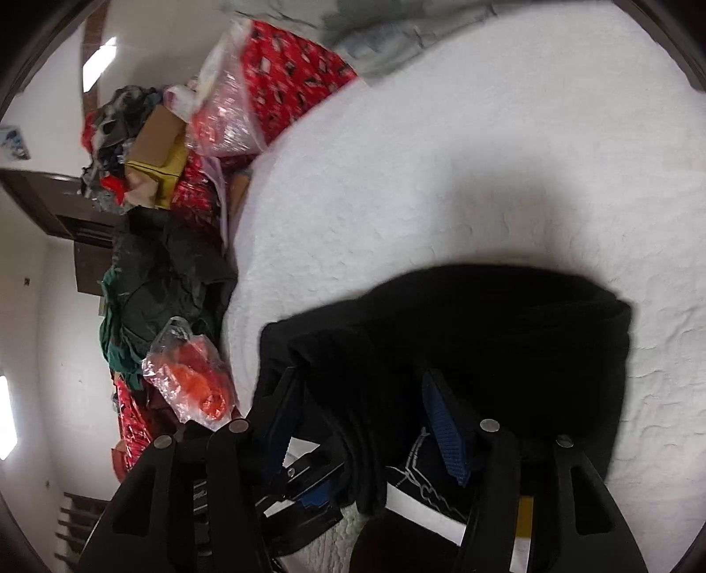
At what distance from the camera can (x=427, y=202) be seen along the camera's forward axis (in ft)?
0.65

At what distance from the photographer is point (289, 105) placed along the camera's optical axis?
45.3 centimetres

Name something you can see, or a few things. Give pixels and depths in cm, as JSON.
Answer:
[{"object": "bedspread", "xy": [441, 176], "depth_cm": 19.0}]

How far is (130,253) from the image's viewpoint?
49.3 centimetres

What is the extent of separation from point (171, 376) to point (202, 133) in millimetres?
583

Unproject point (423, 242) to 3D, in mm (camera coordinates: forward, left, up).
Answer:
(195, -47, 45)

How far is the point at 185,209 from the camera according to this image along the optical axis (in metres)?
0.71

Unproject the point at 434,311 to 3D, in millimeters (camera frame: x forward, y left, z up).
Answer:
(164, -46, -5)

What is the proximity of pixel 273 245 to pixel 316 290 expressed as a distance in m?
0.16

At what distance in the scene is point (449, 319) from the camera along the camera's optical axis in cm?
15.6

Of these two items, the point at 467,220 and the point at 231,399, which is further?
the point at 231,399

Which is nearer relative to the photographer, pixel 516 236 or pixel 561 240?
pixel 561 240

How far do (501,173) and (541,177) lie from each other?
0.03 m

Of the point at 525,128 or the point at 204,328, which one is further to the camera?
the point at 204,328

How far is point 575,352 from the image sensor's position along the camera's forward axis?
4.04 inches

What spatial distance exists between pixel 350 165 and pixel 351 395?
0.25 m

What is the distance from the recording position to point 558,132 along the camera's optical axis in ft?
0.39

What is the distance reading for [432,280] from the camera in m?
0.17
